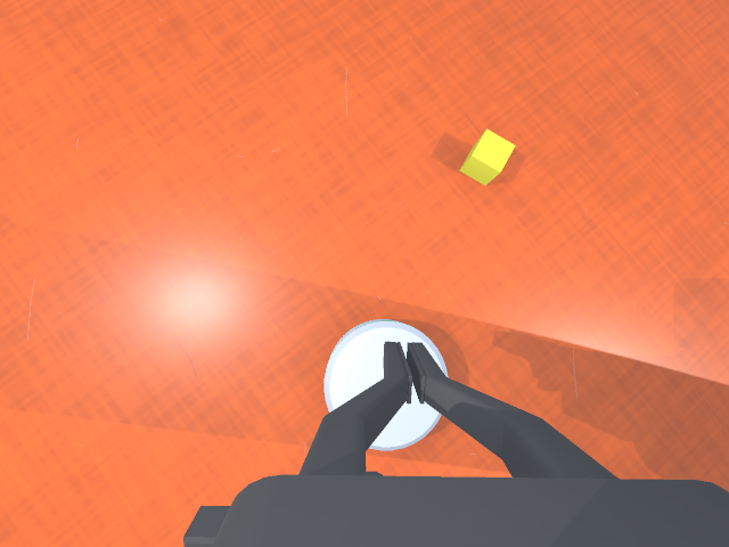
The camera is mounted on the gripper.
Input: How far vertically does the cube sit from the gripper's forward line, in the gripper's own frame, in centimetres? Reply in plain English.
Output: Move 10.4 cm up.
Input: how much do we shift the wrist sideways to center the fingers on the can
Report lengths in centimetres. Reply in plain English.
Output: Around 1.3 cm left.
Input: Along the gripper's axis, how far is the can ahead of the jaws, in centimetres? Reply in plain English.
Output: Around 6.9 cm forward.
Input: Where is the spot at pixel column 2, row 421 relative to my fingertips, in my own frame, in centimetres? Reply in plain English.
Output: That's 27.5 cm left, 8.7 cm down and 8.4 cm forward.
Input: If I wanted my jaws lined up with the cube, how far would I slide sideways, in centimetres? Reply in plain English.
Output: 8.0 cm right, roughly.
Input: Robot, how far up or down in your own frame do you need to shift to line up with the can, in centimetres? Reply in plain English.
Output: Move 4.1 cm down.
Input: Compare the spot at pixel column 3, row 213 and the spot at pixel column 257, row 443: which is nearer the fingertips? Reply in plain English.
Output: The spot at pixel column 257, row 443 sits closer.
